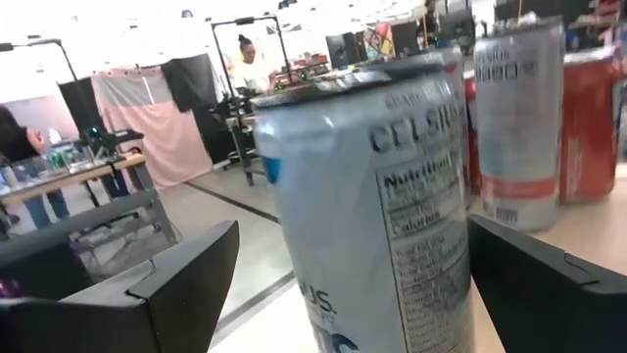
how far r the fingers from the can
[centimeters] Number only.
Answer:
4.1
